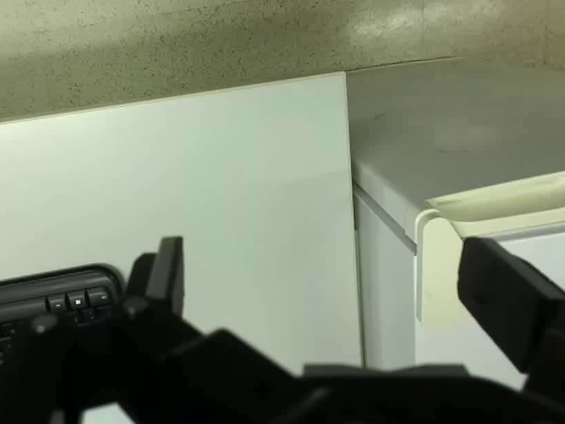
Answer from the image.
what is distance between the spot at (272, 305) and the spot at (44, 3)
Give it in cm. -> My estimate is 91.4 cm.
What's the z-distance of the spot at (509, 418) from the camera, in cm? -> Close to 9.0 cm.
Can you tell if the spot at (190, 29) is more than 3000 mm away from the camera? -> no
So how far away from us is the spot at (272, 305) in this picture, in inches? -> Roughly 25.4 in.
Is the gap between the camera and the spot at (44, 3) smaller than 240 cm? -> yes
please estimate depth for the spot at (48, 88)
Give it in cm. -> Approximately 115.5 cm.
